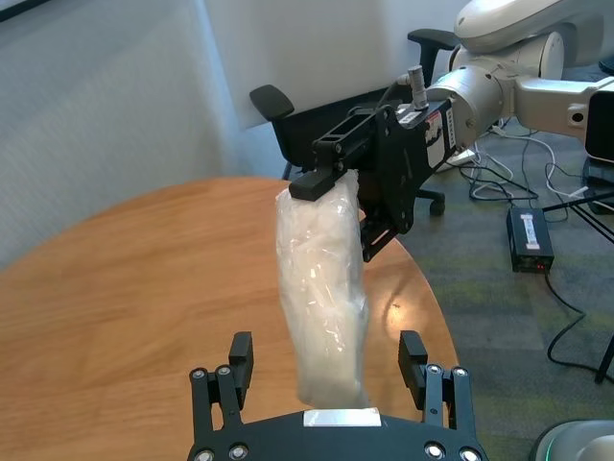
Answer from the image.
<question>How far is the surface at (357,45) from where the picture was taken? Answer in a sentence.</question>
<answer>Looking through the camera, the surface at (357,45) is about 1.15 metres away.</answer>
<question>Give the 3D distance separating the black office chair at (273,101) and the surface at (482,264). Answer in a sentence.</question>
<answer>Measured in 3D, the distance from the black office chair at (273,101) to the surface at (482,264) is 0.86 metres.</answer>
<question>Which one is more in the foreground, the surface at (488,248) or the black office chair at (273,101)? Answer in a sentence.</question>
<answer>Of the surface at (488,248) and the black office chair at (273,101), the lower depth value goes to the black office chair at (273,101).</answer>
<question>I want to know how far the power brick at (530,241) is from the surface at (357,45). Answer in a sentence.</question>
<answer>As the crow flies, the power brick at (530,241) to the surface at (357,45) is 0.83 metres.</answer>
